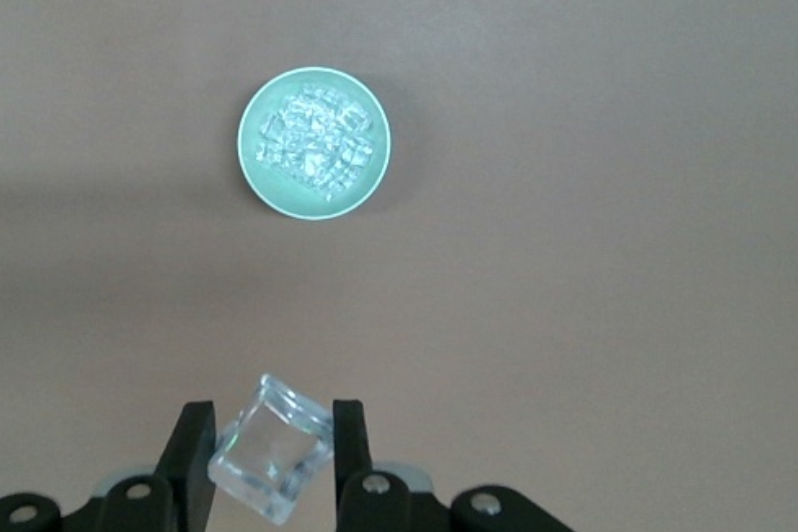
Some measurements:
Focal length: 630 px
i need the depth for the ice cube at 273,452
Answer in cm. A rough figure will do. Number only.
16
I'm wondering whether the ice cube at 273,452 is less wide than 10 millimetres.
No
